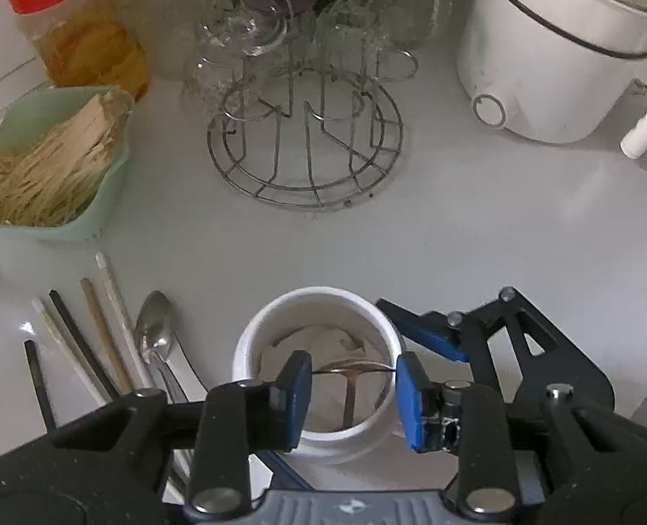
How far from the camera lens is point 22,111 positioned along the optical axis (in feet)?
1.10

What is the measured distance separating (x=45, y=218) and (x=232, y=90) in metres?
0.18

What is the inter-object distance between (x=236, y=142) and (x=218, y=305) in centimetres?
14.7

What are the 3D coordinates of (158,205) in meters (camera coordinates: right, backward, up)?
(-0.138, -0.370, 0.047)

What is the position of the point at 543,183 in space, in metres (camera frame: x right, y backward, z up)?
(0.201, -0.390, 0.073)

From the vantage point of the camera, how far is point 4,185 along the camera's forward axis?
1.013 feet

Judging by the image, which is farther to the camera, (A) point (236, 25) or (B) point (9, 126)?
(B) point (9, 126)

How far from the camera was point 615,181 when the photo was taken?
15.54 inches

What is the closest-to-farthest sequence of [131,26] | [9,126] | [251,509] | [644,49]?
[251,509]
[644,49]
[9,126]
[131,26]

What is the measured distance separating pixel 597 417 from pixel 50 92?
435 millimetres

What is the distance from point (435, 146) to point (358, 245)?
12.3cm

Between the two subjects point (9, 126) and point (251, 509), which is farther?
point (9, 126)

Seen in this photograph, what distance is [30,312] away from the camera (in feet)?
1.08

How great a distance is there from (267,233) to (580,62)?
11.21 inches

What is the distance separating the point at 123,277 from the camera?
344mm

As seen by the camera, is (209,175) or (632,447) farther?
(209,175)

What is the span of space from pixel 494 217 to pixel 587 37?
17.1 cm

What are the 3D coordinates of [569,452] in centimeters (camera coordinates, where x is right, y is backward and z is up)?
(4.2, -6.7, -3.3)

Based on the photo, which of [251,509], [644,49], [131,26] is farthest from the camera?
[131,26]

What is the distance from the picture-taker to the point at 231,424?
84mm

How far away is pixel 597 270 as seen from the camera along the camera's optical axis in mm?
356

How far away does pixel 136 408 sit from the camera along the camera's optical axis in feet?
0.29

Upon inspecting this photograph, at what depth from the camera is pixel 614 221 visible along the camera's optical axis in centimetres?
37.6
